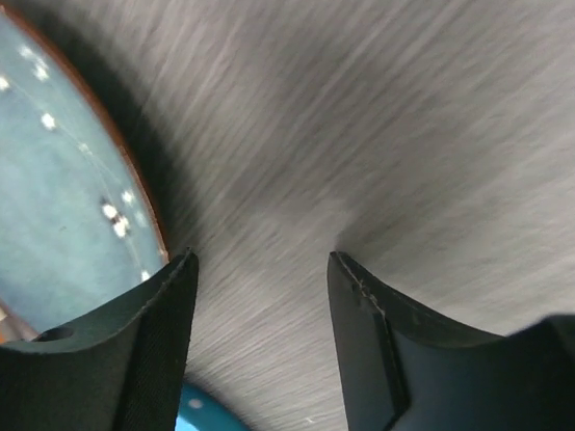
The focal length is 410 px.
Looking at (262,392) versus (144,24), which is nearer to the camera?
(144,24)

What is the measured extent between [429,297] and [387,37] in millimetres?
86

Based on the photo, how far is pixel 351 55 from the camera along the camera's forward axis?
0.116 meters

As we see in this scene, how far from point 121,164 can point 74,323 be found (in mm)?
99

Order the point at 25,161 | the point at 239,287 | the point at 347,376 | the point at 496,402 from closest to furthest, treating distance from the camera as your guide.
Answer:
the point at 496,402 → the point at 347,376 → the point at 239,287 → the point at 25,161

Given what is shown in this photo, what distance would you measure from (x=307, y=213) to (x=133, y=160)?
0.246 feet

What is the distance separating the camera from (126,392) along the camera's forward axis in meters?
0.069

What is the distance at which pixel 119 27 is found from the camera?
15.0cm

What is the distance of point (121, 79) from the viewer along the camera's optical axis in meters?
0.162

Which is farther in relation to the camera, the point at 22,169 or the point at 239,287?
the point at 22,169

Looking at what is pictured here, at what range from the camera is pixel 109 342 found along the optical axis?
0.067 meters

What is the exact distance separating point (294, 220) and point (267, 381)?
10.6 centimetres

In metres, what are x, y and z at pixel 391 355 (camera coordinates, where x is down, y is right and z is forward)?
(0.025, 0.018, 0.073)

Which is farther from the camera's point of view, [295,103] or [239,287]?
[239,287]

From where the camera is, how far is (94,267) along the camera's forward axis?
22.7cm

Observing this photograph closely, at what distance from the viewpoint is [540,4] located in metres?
0.092

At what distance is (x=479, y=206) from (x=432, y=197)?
0.013m

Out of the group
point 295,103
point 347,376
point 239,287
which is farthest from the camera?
point 239,287

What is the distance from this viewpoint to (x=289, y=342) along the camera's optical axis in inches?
7.51

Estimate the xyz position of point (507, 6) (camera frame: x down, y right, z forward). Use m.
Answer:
(-0.048, 0.051, 0.094)

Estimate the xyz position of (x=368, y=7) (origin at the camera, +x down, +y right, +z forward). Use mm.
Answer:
(-56, 22, 108)

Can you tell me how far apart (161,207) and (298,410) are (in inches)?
4.98

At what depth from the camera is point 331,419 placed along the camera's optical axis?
0.204 meters
